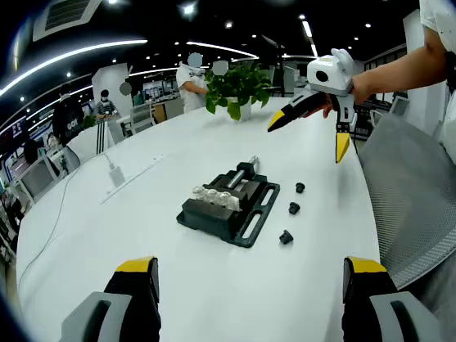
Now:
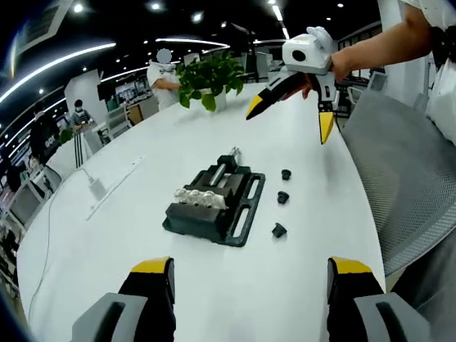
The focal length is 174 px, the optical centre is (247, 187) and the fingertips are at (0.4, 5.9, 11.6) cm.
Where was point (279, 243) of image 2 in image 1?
[285, 249]
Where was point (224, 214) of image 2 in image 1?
[237, 216]
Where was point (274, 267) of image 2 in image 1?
[278, 270]
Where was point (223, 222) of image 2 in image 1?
[235, 223]
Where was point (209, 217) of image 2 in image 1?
[223, 216]
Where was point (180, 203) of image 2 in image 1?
[197, 199]
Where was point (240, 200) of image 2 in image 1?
[253, 206]
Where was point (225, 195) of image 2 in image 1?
[240, 198]
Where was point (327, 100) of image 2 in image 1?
[345, 121]
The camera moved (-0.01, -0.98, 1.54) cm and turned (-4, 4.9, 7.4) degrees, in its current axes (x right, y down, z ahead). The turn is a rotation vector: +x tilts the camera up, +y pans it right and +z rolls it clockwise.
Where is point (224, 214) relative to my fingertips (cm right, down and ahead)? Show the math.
Same point in image 1: (237, 216)
Lens distortion: small
With the camera's turn undone = (237, 216) rotated by (4, -4.9, -7.4) degrees = (225, 206)
Shift in y = 206 - 214 = -8 px, too small to triangulate
Estimated depth ≈ 22.5 cm
Right of the camera = (x - centre x) × depth / focal length = (224 - 247) × 22.5 / 174 = -3.0 cm
Down from the camera = (y - centre y) × depth / focal length = (214 - 187) × 22.5 / 174 = 3.5 cm
From the fingertips = (right, down, depth) - fingertips = (-3.0, 3.5, 22.5) - (0.4, 5.9, 11.6) = (-3.4, -2.4, 10.9) cm
Is that point where the fingertips would close? no
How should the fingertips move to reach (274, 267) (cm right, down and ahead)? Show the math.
Same point in image 1: (278, 270)
Lens distortion: too large to triangulate
Estimated depth ≈ 18.6 cm
Right of the camera ≈ 3.1 cm
Down from the camera ≈ 9.3 cm
From the fingertips = (right, down, depth) - fingertips = (3.1, 9.3, 18.6) - (0.4, 5.9, 11.6) = (2.7, 3.4, 7.0) cm
Is that point where the fingertips would close? no
